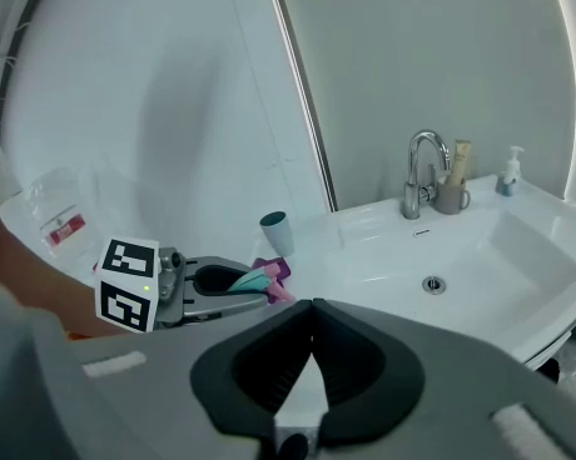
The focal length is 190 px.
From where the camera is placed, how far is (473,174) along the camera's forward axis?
0.543 meters

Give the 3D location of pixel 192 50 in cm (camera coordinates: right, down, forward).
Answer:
(-29.8, -50.2, 38.3)

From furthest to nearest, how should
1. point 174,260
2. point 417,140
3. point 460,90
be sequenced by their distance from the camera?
point 460,90 → point 417,140 → point 174,260

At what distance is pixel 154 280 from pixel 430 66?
86.6 cm

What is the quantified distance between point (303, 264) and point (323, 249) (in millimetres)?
71

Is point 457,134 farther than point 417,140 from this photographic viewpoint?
Yes

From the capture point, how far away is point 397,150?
56.6 cm

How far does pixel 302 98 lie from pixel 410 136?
40.4 cm

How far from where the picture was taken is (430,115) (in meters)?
0.475

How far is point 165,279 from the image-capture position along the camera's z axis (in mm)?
193

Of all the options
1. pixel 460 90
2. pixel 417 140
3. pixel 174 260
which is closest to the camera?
pixel 174 260

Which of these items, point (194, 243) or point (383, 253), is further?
point (194, 243)

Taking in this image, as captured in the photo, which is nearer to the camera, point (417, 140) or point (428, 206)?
point (417, 140)

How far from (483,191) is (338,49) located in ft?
2.213

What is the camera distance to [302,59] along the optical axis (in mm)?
456

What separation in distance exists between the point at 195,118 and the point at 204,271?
49.7 cm

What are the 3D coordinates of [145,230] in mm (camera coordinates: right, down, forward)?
(-654, 18, 786)

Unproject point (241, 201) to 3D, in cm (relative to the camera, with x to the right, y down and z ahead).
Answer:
(-15.8, -9.2, 62.5)

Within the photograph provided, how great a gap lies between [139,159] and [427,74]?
3.531 feet

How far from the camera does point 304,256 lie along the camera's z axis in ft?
1.753

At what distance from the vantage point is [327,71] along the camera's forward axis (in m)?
0.468

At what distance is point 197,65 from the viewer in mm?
407

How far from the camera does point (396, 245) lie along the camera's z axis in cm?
47.7
